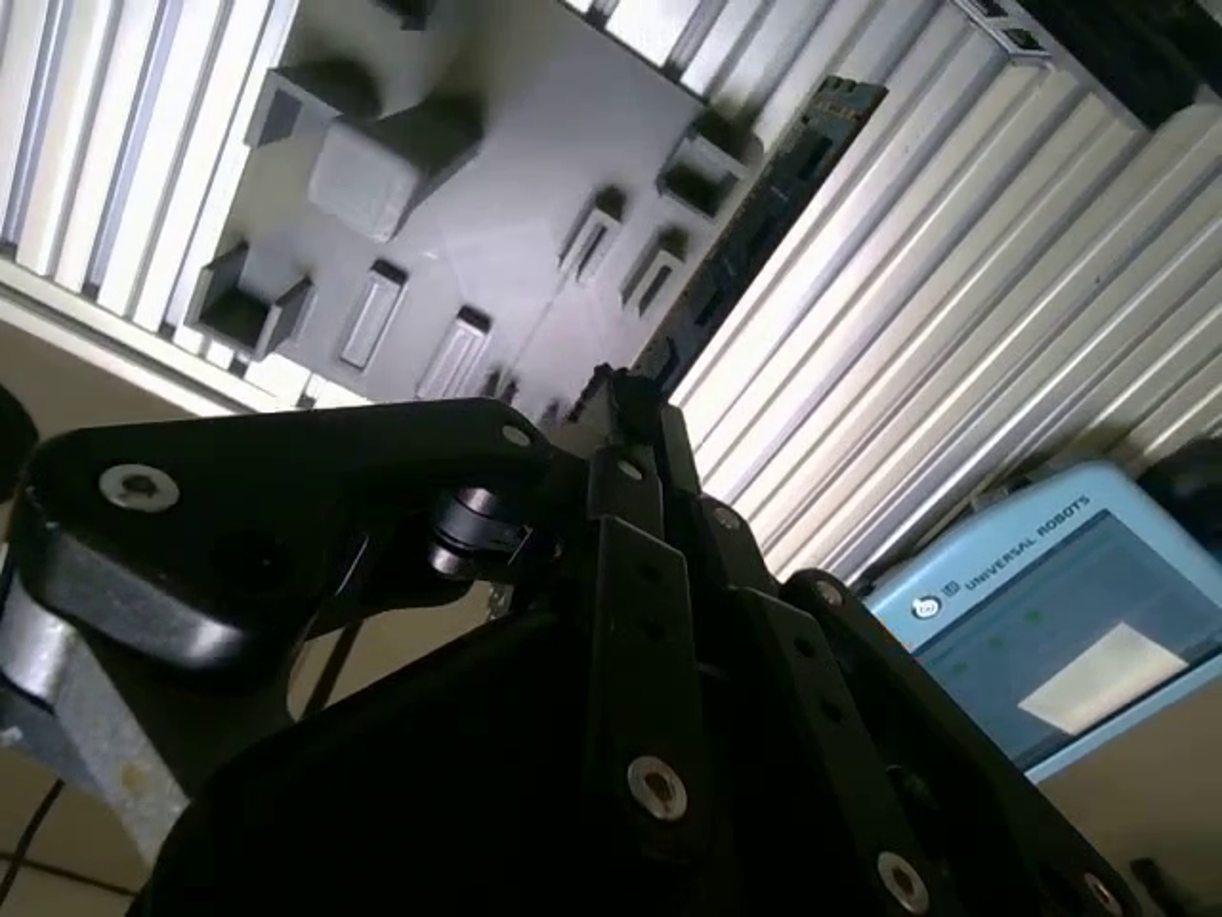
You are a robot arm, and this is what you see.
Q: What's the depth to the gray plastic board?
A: 0.339 meters
